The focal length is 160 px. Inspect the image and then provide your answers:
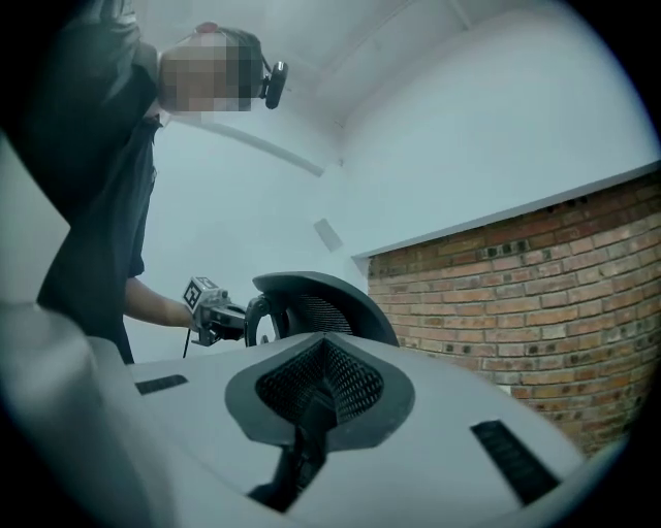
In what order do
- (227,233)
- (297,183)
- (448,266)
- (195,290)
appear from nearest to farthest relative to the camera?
1. (195,290)
2. (448,266)
3. (227,233)
4. (297,183)

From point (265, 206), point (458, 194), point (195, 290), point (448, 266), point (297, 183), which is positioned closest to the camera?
point (195, 290)

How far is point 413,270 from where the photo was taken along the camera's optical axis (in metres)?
0.810

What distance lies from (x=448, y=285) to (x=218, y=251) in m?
1.184

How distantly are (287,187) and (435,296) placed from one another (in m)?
1.152

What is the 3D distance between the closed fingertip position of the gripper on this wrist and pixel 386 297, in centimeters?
90.5

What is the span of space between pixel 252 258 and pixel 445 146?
122.7 centimetres

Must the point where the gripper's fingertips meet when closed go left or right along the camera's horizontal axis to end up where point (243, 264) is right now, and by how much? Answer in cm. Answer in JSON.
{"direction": "left", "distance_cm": 47.4}

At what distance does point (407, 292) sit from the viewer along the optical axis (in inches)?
32.08

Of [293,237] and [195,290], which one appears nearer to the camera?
[195,290]

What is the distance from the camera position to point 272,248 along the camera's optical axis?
0.918 meters

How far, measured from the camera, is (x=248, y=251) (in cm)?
83.2

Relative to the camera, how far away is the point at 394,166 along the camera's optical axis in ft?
2.852

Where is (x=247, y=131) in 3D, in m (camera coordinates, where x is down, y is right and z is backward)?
(-0.954, -0.607, -0.875)

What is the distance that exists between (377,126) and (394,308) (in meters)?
1.437

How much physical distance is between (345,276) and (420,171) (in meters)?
0.778

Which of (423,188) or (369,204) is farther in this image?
(369,204)

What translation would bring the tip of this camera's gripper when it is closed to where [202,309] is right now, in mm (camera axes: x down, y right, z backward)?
(55, -271, -173)

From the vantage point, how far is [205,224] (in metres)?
0.709

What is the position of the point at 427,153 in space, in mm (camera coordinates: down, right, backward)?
(-604, 545, -689)

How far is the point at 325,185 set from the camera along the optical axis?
1224 millimetres

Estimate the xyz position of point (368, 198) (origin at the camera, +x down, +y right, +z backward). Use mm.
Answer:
(-424, 262, -1007)

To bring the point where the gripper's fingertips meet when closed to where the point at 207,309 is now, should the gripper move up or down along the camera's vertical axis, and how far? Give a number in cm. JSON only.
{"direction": "down", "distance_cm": 5.6}

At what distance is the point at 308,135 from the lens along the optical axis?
1.192 metres

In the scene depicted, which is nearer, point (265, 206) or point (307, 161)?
point (265, 206)

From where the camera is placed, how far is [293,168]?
43.63 inches

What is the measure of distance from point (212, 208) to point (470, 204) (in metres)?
1.285
